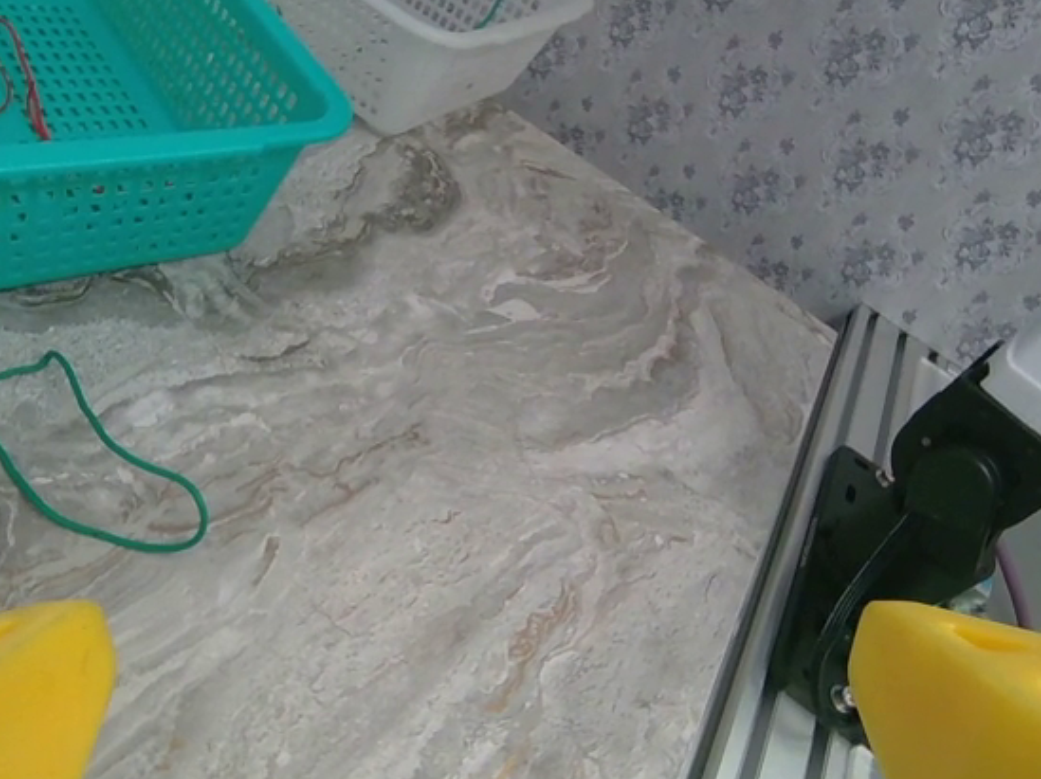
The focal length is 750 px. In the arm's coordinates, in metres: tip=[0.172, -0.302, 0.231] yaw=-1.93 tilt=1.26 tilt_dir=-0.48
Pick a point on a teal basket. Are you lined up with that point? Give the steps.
Teal basket: pixel (82, 194)
Where the gripper would land if lowered straight down: below the picture
Gap right in the picture ~ -0.133 m
Gap up in the picture ~ 0.234 m
Picture right, in the arm's axes = (cos(yaw), sin(yaw)) = (cos(-1.93), sin(-1.93)) = (-0.352, -0.936)
Picture up, in the arm's axes = (-sin(yaw), cos(yaw)) = (0.936, -0.352)
Move = gap right * picture right + gap up * picture up = -0.133 * (-0.352, -0.936) + 0.234 * (0.936, -0.352) = (0.266, 0.042) m
New position = tip + move = (0.172, -0.302) + (0.266, 0.042) = (0.438, -0.260) m
Distance to move = sqrt(0.266**2 + 0.042**2) = 0.269 m
Lined up (within 0.02 m)? 0.269 >= 0.02, so no
